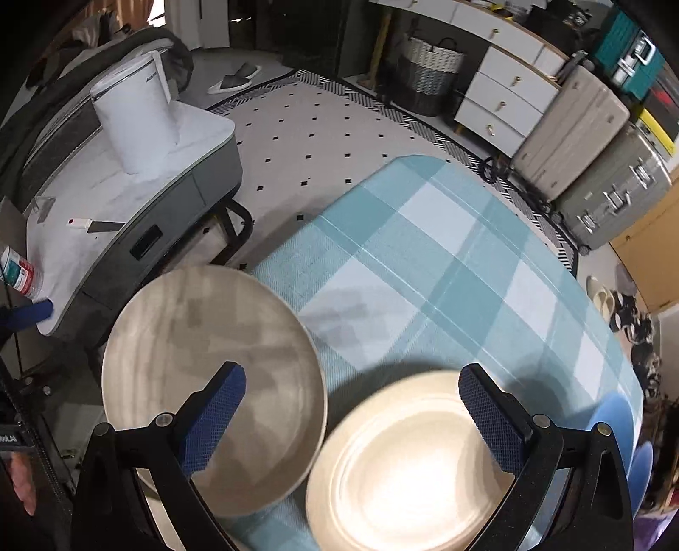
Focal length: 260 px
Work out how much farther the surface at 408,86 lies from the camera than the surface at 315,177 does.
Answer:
Roughly 164 millimeters farther from the camera.
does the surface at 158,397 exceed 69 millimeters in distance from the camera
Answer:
Yes
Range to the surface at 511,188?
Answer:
I'd estimate 1014 millimeters.
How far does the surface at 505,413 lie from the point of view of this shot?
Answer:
Somewhere near 69 millimeters.
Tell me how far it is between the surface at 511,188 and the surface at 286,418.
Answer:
Approximately 1319 millimeters.
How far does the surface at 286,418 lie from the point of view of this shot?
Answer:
I'd estimate 174 millimeters.
